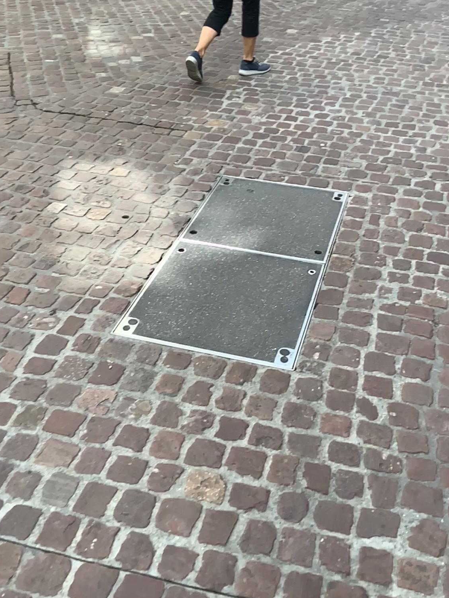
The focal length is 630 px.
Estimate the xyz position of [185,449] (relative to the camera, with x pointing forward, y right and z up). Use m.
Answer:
(1.84, -0.11, -0.43)

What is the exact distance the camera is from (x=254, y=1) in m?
4.03

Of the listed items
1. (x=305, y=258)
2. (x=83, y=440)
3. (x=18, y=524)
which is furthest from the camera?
(x=305, y=258)

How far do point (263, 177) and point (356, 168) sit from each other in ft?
1.64

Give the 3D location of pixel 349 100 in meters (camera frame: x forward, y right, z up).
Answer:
(4.09, 0.82, 1.31)

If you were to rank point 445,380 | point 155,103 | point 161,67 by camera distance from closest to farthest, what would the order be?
point 445,380
point 155,103
point 161,67

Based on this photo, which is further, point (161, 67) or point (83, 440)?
point (161, 67)

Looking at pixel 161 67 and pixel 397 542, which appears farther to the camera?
pixel 161 67

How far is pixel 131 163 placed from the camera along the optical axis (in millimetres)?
3347

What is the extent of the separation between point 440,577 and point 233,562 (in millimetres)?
487

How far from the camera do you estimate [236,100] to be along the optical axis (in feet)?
13.5

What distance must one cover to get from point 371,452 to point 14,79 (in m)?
3.78

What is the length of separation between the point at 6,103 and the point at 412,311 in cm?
301

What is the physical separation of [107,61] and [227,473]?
386 cm

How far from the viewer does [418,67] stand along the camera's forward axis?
463 cm

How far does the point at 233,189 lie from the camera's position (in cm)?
312

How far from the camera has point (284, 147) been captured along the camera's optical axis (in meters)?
3.51

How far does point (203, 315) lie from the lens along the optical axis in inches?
91.7

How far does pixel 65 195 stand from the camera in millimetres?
3063

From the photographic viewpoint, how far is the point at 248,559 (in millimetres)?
1551

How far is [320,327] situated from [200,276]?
546mm

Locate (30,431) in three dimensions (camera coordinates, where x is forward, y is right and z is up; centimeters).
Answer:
(190, -57, -39)

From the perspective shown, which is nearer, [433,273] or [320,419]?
[320,419]
